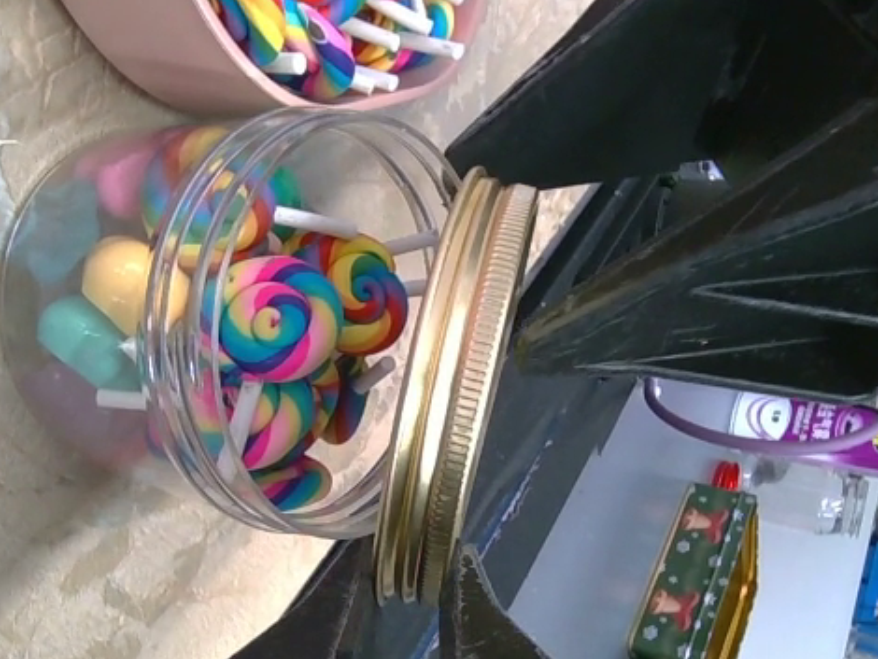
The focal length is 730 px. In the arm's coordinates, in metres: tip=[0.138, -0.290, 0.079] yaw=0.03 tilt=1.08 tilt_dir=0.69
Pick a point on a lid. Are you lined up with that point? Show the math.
Lid: at (473, 288)
Where the gripper would land if lowered vertically: (320, 522)
Gap right in the image ≈ -0.016 m (measured parallel to the ground, though from here the point appears right of the landing spot)
Gap up in the image ≈ 0.055 m
Image right, in the arm's axes = (cos(yaw), sin(yaw)) = (cos(0.03), sin(0.03)) = (1.000, 0.030)
Image up, in the arm's axes = (-sin(yaw), cos(yaw)) = (-0.030, 1.000)
Move = gap right * image right + gap up * image up = -0.016 * (1.000, 0.030) + 0.055 * (-0.030, 1.000) = (-0.018, 0.055) m
Target = tip + move = (0.138, -0.290) + (-0.018, 0.055) = (0.120, -0.235) m
Distance to move = sqrt((-0.018)^2 + 0.055^2) = 0.058 m
Lined up (within 0.02 m)? 0.058 >= 0.02, so no
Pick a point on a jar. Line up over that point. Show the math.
Jar: at (221, 288)
Where the gripper would land if lowered vertically: (320, 522)
Gap right in the image ≈ -0.024 m
Gap up in the image ≈ 0.053 m
Image right, in the arm's axes = (cos(yaw), sin(yaw)) = (cos(0.03), sin(0.03)) = (1.000, 0.030)
Image up, in the arm's axes = (-sin(yaw), cos(yaw)) = (-0.030, 1.000)
Move = gap right * image right + gap up * image up = -0.024 * (1.000, 0.030) + 0.053 * (-0.030, 1.000) = (-0.026, 0.052) m
Target = tip + move = (0.138, -0.290) + (-0.026, 0.052) = (0.112, -0.238) m
Distance to move = sqrt((-0.026)^2 + 0.052^2) = 0.058 m
Lined up before moving (within 0.02 m)? 0.058 >= 0.02, so no
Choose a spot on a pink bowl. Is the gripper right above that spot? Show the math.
Pink bowl: at (159, 30)
Where the gripper would land if lowered vertically: (320, 522)
Gap right in the image ≈ -0.020 m
Gap up in the image ≈ 0.097 m
Image right, in the arm's axes = (cos(yaw), sin(yaw)) = (cos(0.03), sin(0.03)) = (1.000, 0.030)
Image up, in the arm's axes = (-sin(yaw), cos(yaw)) = (-0.030, 1.000)
Move = gap right * image right + gap up * image up = -0.020 * (1.000, 0.030) + 0.097 * (-0.030, 1.000) = (-0.023, 0.096) m
Target = tip + move = (0.138, -0.290) + (-0.023, 0.096) = (0.115, -0.194) m
Distance to move = sqrt((-0.023)^2 + 0.096^2) = 0.099 m
Lined up (within 0.02 m)? 0.099 >= 0.02, so no
